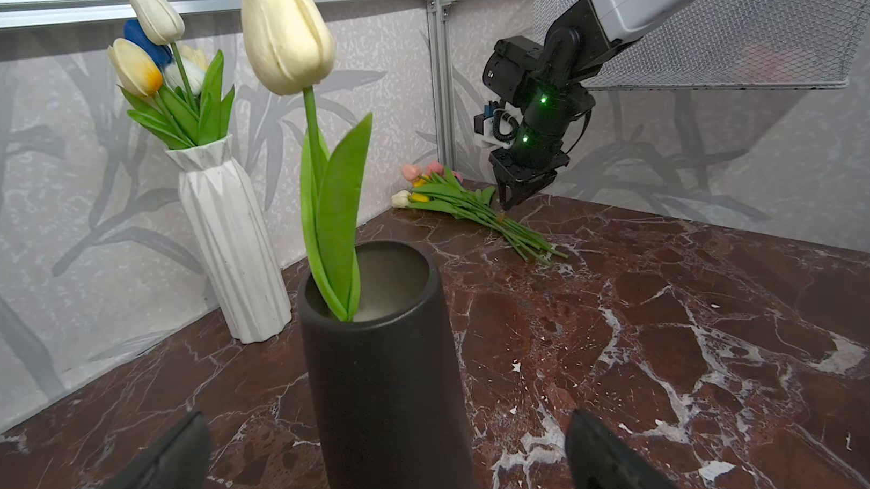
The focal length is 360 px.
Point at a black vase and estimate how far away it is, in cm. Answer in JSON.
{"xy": [386, 378], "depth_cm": 15.2}
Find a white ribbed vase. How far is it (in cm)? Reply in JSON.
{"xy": [231, 238], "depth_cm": 41.0}
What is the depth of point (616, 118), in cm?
64.0
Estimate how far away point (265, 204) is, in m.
0.625
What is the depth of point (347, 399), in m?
0.158
